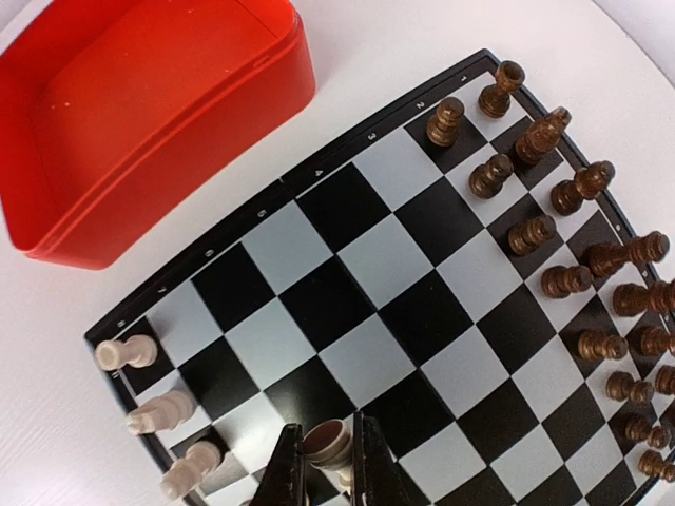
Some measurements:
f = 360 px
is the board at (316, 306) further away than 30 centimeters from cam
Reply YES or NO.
NO
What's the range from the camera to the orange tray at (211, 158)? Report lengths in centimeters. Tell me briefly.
From the viewpoint of this photo, the orange tray at (211, 158) is 17.4 centimeters away.
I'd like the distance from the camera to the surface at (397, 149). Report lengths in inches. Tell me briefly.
The surface at (397, 149) appears at a camera distance of 6.6 inches.
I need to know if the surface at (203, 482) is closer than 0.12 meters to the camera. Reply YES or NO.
NO
